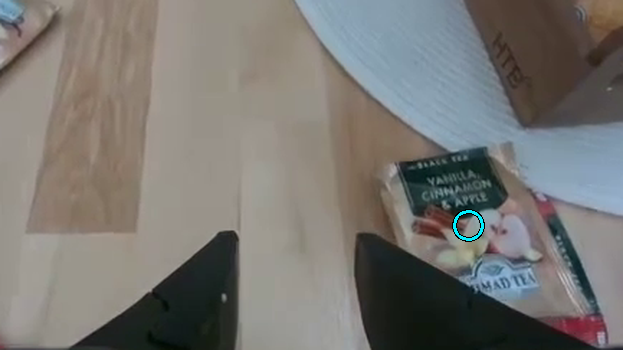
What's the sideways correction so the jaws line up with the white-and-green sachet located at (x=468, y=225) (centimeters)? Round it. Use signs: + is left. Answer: -8
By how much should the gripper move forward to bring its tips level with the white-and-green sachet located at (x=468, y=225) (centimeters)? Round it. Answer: 8
